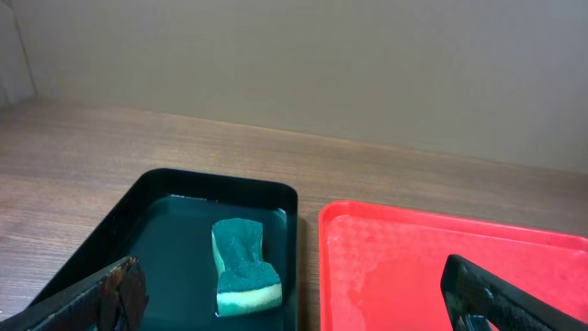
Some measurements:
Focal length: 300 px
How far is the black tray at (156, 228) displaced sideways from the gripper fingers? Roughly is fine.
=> Probably 6in to the left.
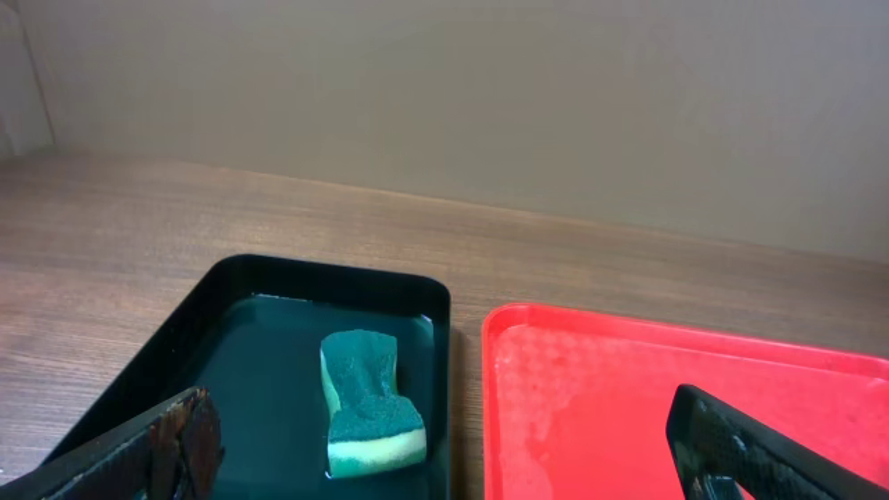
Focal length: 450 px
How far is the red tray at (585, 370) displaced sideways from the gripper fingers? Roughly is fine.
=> Probably 4in to the right.
